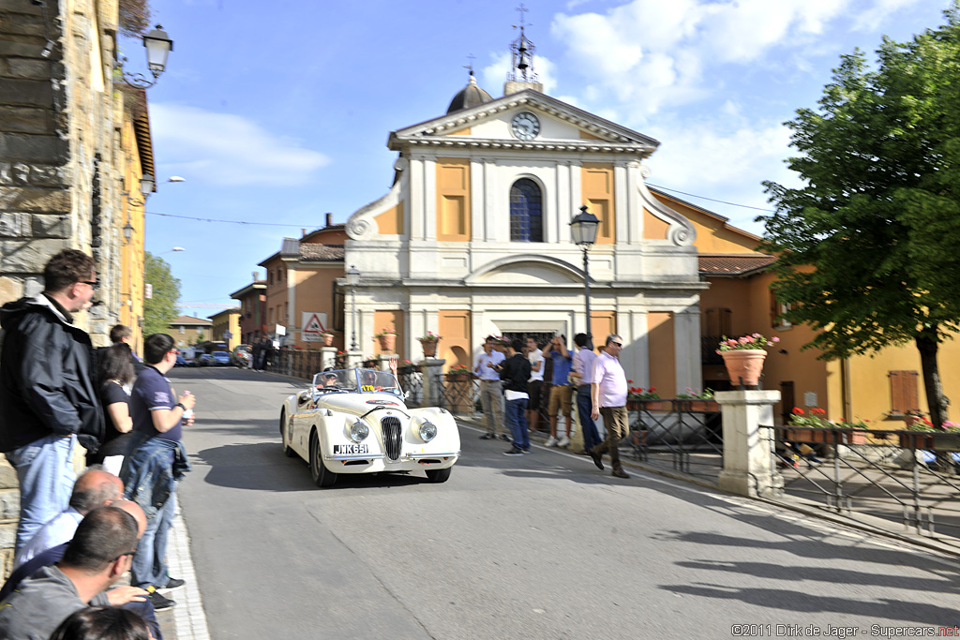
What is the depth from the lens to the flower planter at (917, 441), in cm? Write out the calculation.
Edge pixels: (898, 439), (932, 440)
Physical size across the view ≈ 36.7 cm
Size in pixels = sqrt((932 - 898)^2 + (440 - 439)^2) = 34 px
Focal length ≈ 770 px
Depth = focal length * physical size / size in pixels = 770 * 36.7 / 34 = 831.1 cm
